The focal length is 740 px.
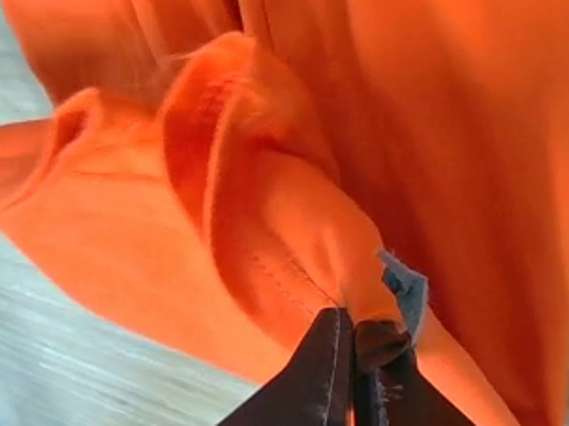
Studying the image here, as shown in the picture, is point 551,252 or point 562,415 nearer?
point 551,252

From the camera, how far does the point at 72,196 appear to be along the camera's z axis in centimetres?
23.0

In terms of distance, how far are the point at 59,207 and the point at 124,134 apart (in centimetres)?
4.6

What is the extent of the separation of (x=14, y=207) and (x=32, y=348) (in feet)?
0.90

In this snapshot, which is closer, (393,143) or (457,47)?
(457,47)

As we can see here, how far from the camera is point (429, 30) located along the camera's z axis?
0.580 feet

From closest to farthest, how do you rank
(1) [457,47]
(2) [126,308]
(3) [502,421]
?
(1) [457,47] → (3) [502,421] → (2) [126,308]

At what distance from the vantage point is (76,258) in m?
0.25

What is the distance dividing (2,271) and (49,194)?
237mm

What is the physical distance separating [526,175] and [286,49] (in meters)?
0.07

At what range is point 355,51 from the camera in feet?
0.63

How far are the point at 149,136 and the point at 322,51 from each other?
5.1 cm

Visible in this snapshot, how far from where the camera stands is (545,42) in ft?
0.54

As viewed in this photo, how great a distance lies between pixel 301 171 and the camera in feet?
0.59

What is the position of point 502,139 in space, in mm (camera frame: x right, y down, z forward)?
(55, -19, 181)

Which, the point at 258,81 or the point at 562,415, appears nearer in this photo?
the point at 258,81

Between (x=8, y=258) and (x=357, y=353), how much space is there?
0.36m

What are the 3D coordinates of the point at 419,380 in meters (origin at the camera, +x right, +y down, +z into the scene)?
(0.019, 0.023, 0.100)

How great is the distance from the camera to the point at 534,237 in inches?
7.54

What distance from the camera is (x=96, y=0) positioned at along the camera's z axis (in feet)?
0.82

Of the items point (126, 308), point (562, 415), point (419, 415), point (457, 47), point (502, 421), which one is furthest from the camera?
point (126, 308)

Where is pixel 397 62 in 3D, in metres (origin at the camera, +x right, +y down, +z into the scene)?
(0.029, -0.038, 0.186)

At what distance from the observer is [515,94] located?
17.4 cm
